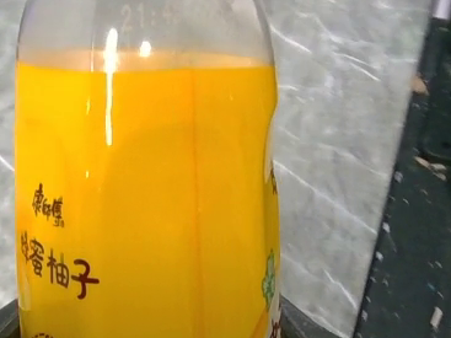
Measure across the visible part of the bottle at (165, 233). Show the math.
True size ≈ 4.9 cm
Edges: (16, 235), (278, 232)
Size in the image = sqrt((278 - 16)^2 + (235 - 232)^2) = 262 px
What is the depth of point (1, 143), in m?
0.384
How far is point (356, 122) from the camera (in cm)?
34.9
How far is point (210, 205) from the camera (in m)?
0.077
